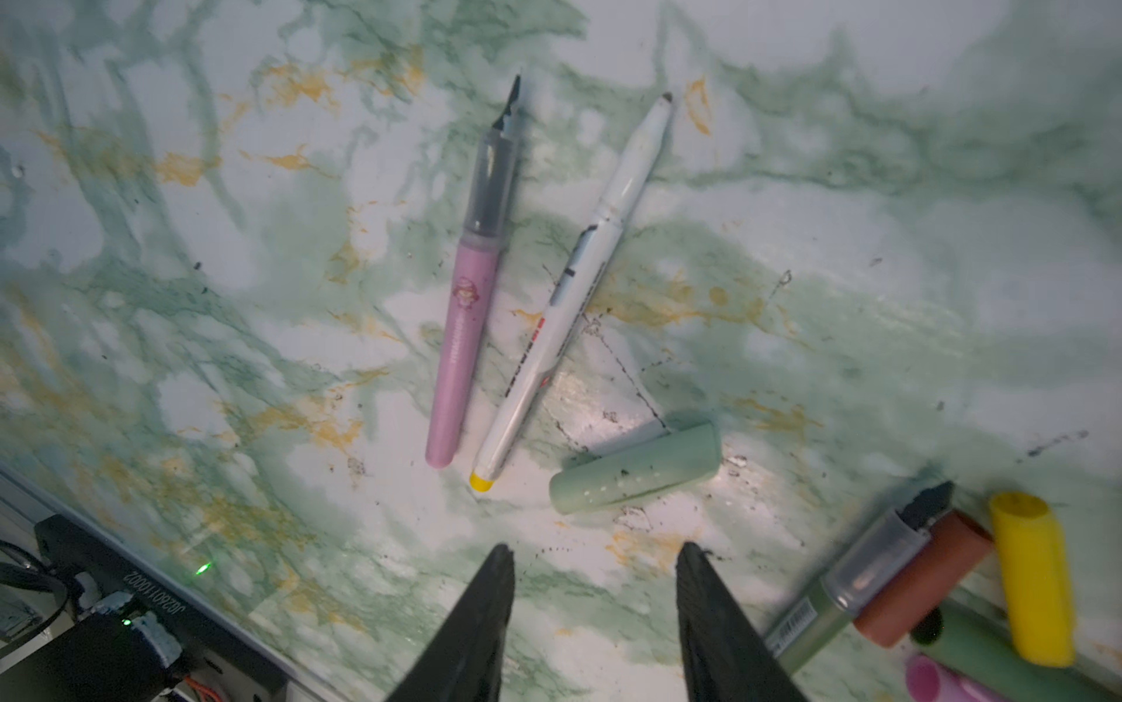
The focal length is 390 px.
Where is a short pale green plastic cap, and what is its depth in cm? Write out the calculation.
Pixel: (637, 468)
Edges: (550, 499), (721, 447)
Size in the image = √((721 − 550)² + (499 − 447)²) = 179 px
Physical size ≈ 5.9 cm
Depth = focal length × physical size / size in the image = 390 × 5.9 / 179 = 12.9 cm
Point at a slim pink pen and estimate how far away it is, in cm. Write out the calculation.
Pixel: (468, 328)
Edges: (436, 468), (512, 85)
Size in the image = √((512 − 436)² + (468 − 85)²) = 390 px
Physical size ≈ 12.0 cm
Depth = focal length × physical size / size in the image = 390 × 12.0 / 390 = 12.0 cm
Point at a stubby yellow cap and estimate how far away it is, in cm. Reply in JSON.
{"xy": [1029, 571], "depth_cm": 9.8}
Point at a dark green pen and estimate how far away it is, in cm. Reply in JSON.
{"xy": [814, 620], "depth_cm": 11.9}
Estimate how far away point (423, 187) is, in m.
0.124
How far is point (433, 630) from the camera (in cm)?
18.6
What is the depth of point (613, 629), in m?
0.154
